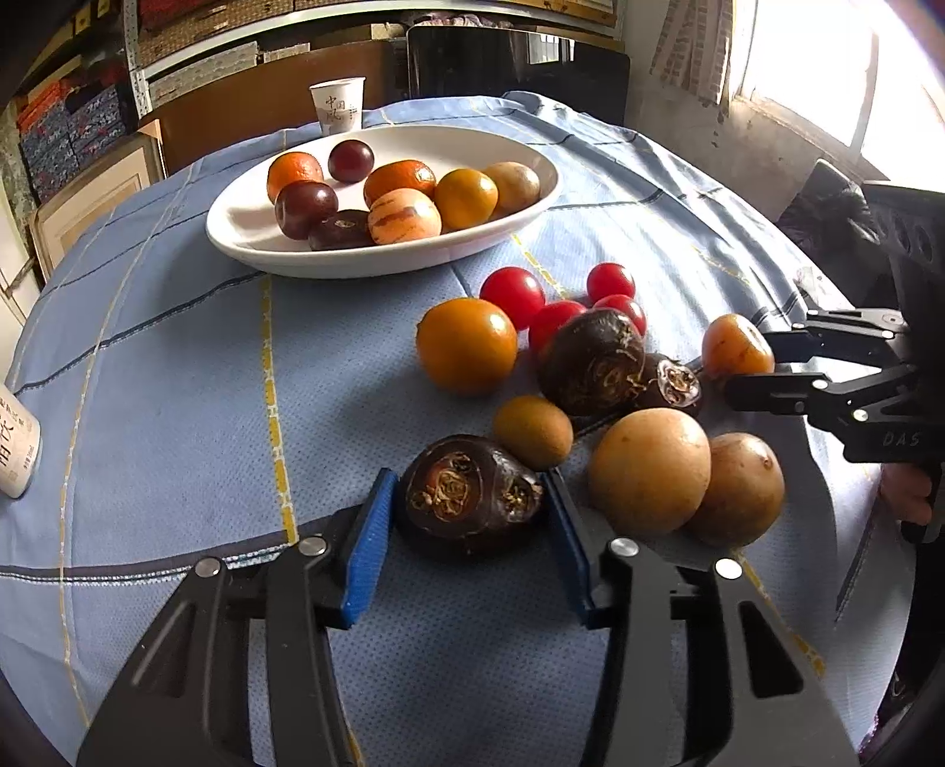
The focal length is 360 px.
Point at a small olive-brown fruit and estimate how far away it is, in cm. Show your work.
Location: (533, 432)
Opposite edges: (501, 404), (567, 457)
Size in the image = sqrt((567 - 501)**2 + (457 - 404)**2) = 85 px
Real size ~ 2.9 cm
Depth = focal length * real size / size in the image = 360 * 2.9 / 85 = 12.3 cm
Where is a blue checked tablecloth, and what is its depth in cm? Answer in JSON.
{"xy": [178, 413], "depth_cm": 13.6}
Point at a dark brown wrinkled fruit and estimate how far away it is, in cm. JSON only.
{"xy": [470, 493], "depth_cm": 10.3}
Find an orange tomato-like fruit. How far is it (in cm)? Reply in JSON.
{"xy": [737, 353], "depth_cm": 13.2}
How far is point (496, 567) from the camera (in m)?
0.110
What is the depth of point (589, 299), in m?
0.192
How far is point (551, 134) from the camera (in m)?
0.387
